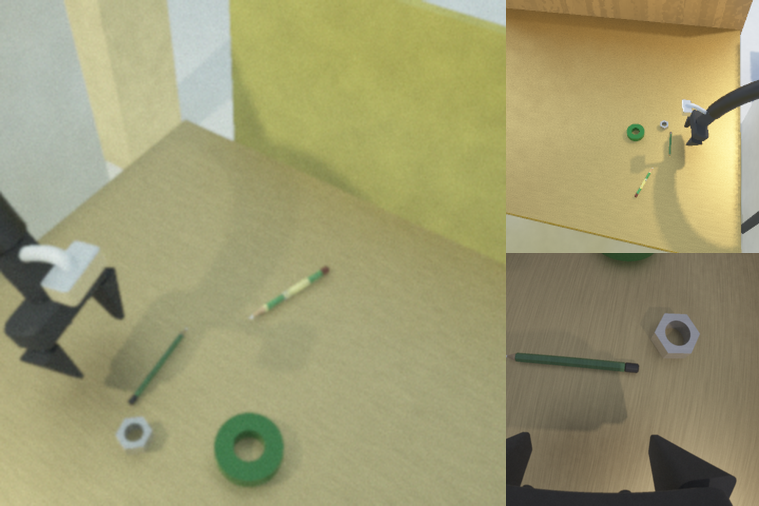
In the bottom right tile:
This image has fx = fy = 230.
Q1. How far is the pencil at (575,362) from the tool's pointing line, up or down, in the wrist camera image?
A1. Moving 1.6 inches up aligns it.

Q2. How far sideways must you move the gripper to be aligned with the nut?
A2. About 2.9 inches right.

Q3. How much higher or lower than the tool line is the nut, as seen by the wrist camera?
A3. That's 2.6 inches up, gripper frame.

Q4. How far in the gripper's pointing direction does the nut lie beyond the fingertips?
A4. 2.3 inches in the pointing direction.

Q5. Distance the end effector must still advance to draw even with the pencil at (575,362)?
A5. It's 1.9 inches.

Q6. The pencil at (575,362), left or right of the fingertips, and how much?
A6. Just about 0.5 inches left.

